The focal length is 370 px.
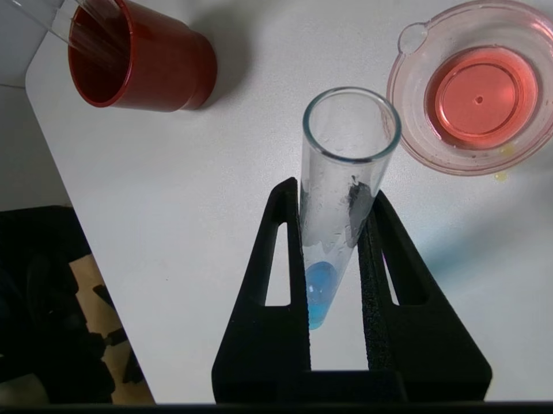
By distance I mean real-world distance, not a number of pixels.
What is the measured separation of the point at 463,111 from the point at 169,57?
0.211 m

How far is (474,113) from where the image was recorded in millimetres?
225

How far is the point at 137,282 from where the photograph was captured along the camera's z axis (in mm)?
439

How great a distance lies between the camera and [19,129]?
2.066ft

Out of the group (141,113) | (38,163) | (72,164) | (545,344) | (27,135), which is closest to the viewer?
(545,344)

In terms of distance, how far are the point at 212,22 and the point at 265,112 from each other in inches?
3.93

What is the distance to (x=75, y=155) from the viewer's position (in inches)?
18.89

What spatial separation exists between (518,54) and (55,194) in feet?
3.141

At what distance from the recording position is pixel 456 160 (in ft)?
0.702

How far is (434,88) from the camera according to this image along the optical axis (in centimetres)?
23.5

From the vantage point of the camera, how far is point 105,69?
0.311 metres

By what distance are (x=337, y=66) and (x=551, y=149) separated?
15.0cm

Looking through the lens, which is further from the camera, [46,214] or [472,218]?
[46,214]

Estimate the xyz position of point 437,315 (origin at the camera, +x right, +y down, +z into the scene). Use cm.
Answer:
(3.4, 2.3, 7.6)

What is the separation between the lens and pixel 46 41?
0.488 metres

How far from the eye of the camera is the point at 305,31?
28.2 centimetres

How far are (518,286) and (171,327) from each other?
1.110 feet

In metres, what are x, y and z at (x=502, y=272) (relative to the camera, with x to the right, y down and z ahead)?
(0.142, 0.041, 0.225)

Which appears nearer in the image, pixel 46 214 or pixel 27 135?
pixel 27 135

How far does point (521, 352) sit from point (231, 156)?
263mm

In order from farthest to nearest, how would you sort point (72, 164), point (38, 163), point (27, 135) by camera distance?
point (38, 163) → point (27, 135) → point (72, 164)

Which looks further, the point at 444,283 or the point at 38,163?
the point at 38,163

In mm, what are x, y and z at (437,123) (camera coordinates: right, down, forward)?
(105, -55, 236)
